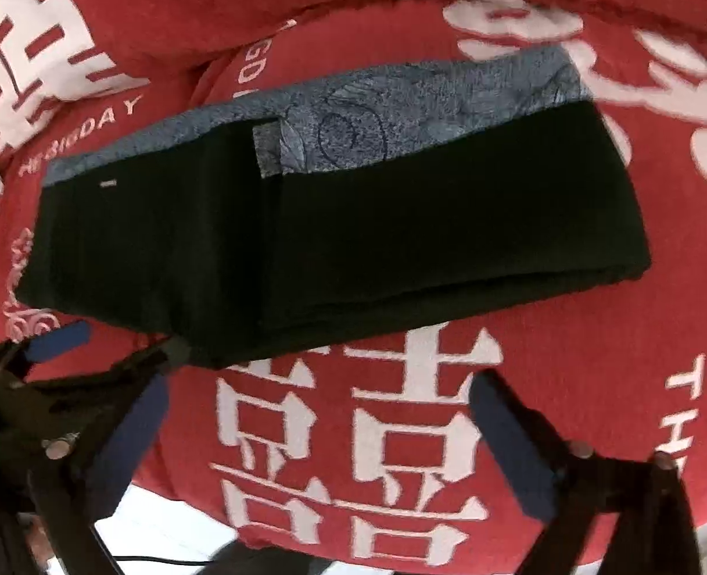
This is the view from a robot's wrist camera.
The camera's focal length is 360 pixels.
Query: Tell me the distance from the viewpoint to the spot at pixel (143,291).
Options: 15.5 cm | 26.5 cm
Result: 26.5 cm
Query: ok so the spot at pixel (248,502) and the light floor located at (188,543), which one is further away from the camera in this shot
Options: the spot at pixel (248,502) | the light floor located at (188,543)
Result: the light floor located at (188,543)
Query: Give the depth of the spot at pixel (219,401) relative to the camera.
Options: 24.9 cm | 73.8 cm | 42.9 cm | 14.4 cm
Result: 24.9 cm
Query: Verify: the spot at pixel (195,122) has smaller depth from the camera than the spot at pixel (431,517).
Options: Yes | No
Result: No
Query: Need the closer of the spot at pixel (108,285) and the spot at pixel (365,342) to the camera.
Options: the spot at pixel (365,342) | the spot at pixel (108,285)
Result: the spot at pixel (365,342)
